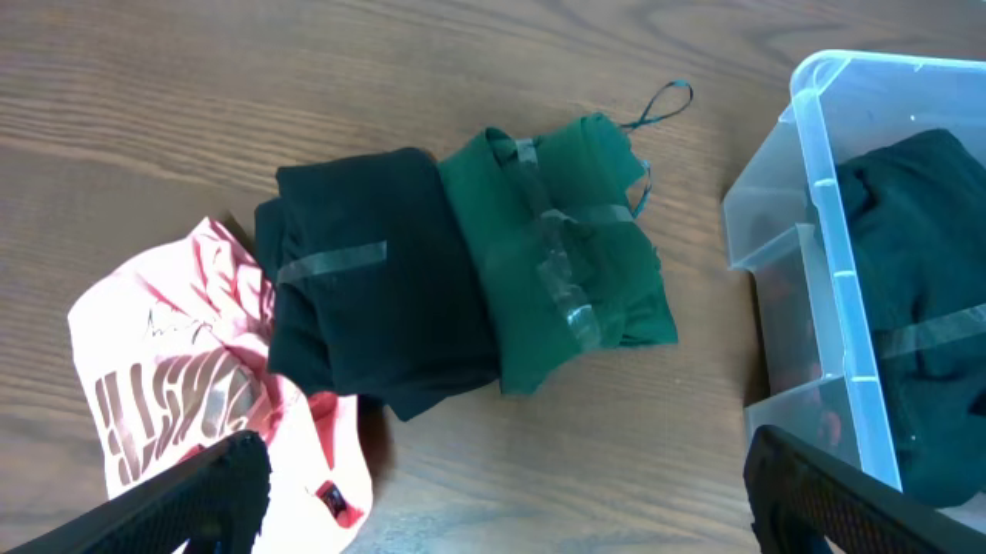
Determine the axial distance between the fingertips and the black cloth at 381,325. Tell me briefly.

Around 17.9 cm to go.

How far away does the pink garment at 170,322 sit from the point where this was shot? Tell me briefly.

Depth: 29.4 cm.

Check whether the green garment at 501,190 sits less than 53 cm away from the jaw tips.

yes

For alignment with the black cloth at 381,325, what lateral step should the arm take? Tell me briefly.

Best guess: 6.7 cm left.

